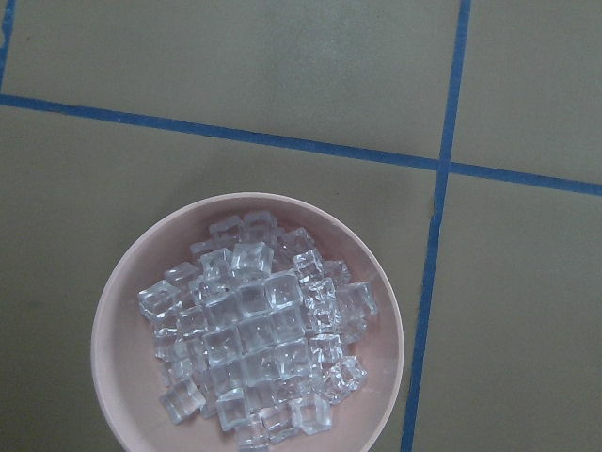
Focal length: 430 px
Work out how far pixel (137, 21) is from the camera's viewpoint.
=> About 15.4 in.
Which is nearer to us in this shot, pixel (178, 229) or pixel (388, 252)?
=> Pixel (178, 229).
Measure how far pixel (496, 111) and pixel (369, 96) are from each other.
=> About 4.6 in.
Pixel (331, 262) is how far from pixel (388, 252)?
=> About 2.9 in.
